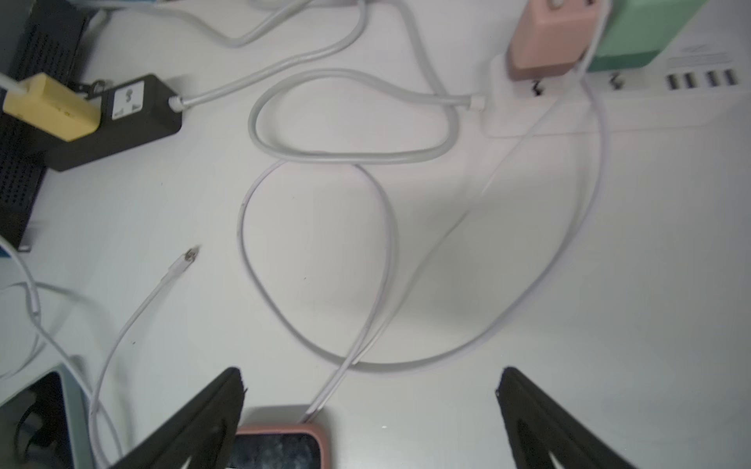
Q1. would 6 centimetres of forward travel leave the gripper short of the pink case located at x=280, y=430
A1. nope

Q2. I'm trying to aim at the white strip located at x=649, y=101 — tell me the sideways and up/down shift.
A2. 19.2 centimetres to the right, 8.2 centimetres up

Q3. If we only count the gripper's forward direction, how far is the white strip located at x=649, y=101 from the fingertips?
A3. 13.9 centimetres

Q4. What move in the plane perpendicular to the gripper's axis makes the tool tip face the pink case located at x=280, y=430 head-on?
A4. 5.9 centimetres to the left, 9.9 centimetres down

